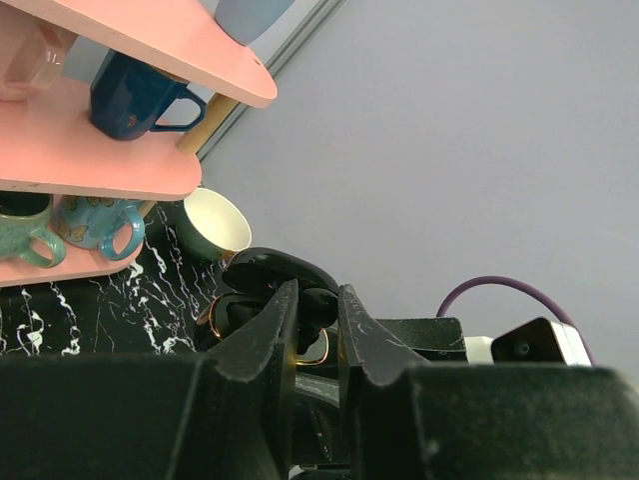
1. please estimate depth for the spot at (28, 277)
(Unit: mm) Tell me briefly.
Estimated at 463 millimetres.
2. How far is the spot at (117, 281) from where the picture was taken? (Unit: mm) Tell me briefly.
Depth: 584 millimetres.
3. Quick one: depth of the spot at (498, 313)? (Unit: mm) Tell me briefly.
It's 666 millimetres away.
